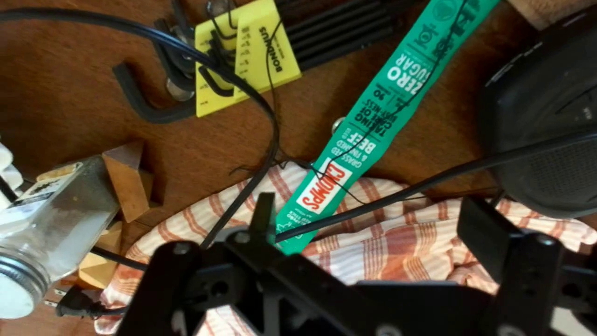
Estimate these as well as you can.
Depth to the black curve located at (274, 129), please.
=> I'd estimate 217 mm.
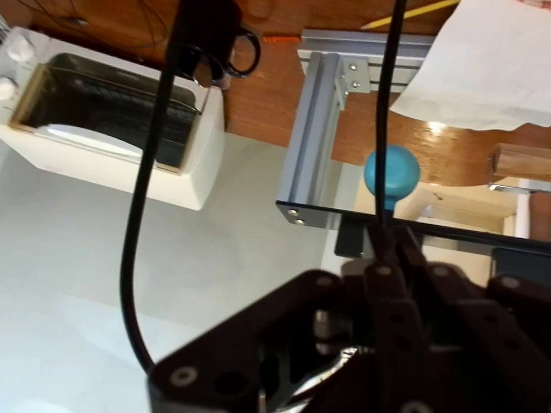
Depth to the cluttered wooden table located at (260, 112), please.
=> I'd estimate 871 mm.
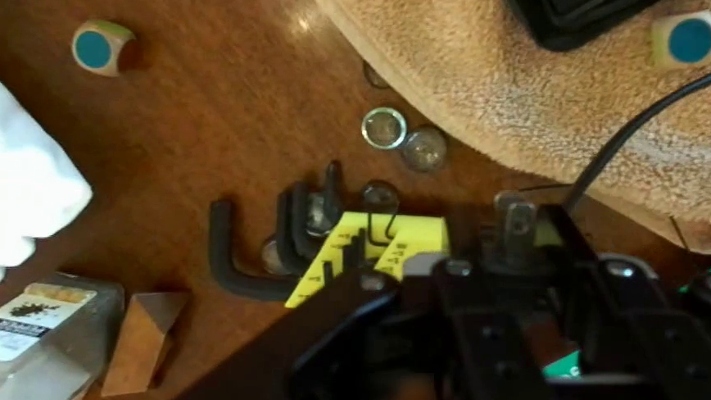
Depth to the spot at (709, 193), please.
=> I'd estimate 235 mm.
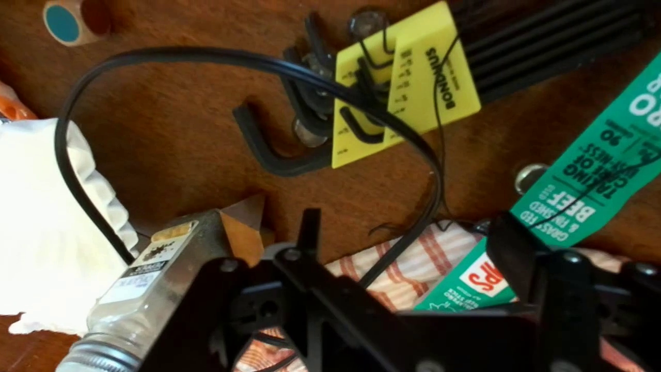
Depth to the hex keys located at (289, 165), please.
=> I'd estimate 196 mm.
